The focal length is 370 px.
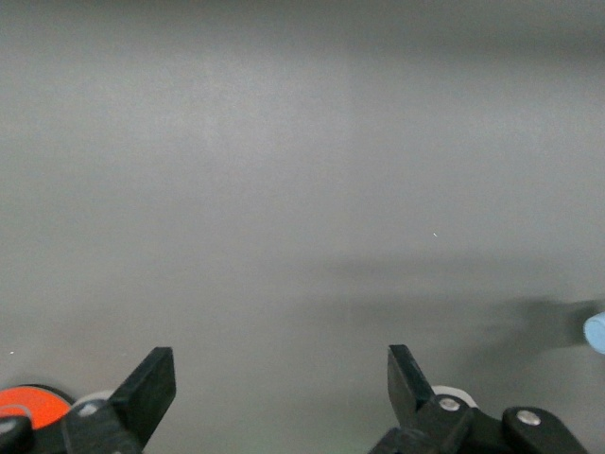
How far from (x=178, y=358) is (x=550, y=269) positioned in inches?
24.89

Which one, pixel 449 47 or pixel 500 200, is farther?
pixel 500 200

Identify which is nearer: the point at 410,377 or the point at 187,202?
the point at 410,377

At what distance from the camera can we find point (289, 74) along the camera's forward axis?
1.770 ft

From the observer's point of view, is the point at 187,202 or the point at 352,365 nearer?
the point at 187,202

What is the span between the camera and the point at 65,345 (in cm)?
60.0

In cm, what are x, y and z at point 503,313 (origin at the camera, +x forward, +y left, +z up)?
(60.6, -33.0, -13.7)

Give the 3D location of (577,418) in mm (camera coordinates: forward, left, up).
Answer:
(638, -476, -328)

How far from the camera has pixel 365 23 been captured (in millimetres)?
531

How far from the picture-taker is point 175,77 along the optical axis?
0.537 m

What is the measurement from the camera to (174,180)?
560 millimetres

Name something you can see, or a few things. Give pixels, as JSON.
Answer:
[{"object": "cup", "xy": [595, 333]}]

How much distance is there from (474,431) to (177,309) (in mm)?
560

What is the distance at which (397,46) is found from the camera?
21.15 inches

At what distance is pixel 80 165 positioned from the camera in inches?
21.80

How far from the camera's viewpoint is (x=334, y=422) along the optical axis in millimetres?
631

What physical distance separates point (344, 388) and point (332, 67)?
51.6 centimetres

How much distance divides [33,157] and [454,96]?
0.644 metres
